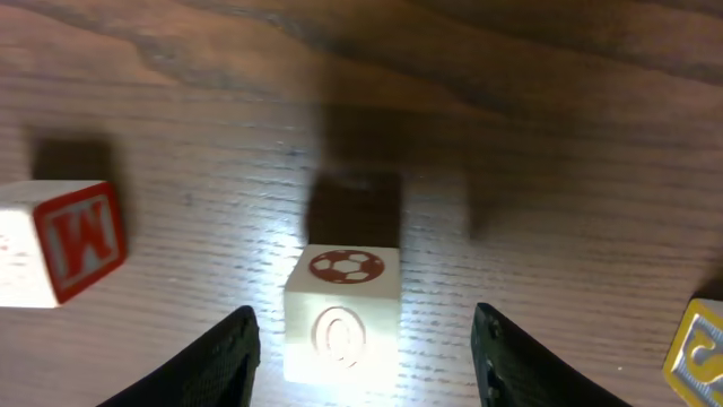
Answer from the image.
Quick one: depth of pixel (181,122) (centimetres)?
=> I'd estimate 11.3 centimetres.
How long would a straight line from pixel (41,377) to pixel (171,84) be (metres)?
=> It's about 0.134 metres.
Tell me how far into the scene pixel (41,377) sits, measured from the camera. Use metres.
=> It's roughly 0.147 metres from the lens.
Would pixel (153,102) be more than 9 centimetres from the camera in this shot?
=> Yes
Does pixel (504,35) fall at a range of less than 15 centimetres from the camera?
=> Yes
